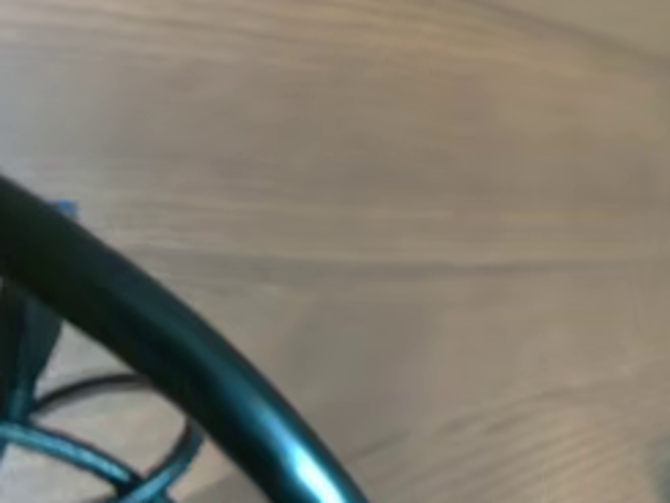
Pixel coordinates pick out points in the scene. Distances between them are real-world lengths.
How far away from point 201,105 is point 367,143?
10.5 cm

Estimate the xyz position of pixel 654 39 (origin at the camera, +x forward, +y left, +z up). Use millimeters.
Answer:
(687, -255, 169)

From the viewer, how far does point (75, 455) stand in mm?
346

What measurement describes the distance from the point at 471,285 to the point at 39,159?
0.264m

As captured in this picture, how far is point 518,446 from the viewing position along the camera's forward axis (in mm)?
542

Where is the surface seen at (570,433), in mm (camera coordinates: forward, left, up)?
(582, -160, -123)

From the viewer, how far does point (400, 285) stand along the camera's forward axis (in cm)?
48.8

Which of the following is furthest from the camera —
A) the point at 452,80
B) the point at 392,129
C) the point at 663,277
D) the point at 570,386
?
the point at 663,277

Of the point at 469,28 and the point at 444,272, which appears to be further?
the point at 469,28

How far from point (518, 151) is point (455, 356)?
15.4 centimetres

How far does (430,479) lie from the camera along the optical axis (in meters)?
0.483

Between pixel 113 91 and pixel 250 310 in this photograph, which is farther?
pixel 250 310

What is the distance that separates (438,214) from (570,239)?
141mm

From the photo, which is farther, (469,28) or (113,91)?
(469,28)

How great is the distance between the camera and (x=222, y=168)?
1.369 ft

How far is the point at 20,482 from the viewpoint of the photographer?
33.6 cm

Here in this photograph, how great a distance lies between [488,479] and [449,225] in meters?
0.153

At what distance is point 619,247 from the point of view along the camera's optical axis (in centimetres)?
66.0

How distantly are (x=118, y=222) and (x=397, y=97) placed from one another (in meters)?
0.192

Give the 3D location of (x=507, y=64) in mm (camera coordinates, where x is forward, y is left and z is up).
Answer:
(583, -115, 123)

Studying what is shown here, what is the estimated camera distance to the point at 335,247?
1.501 feet

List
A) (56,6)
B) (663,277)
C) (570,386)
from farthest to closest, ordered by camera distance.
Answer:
(663,277)
(570,386)
(56,6)

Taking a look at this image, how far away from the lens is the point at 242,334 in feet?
1.351
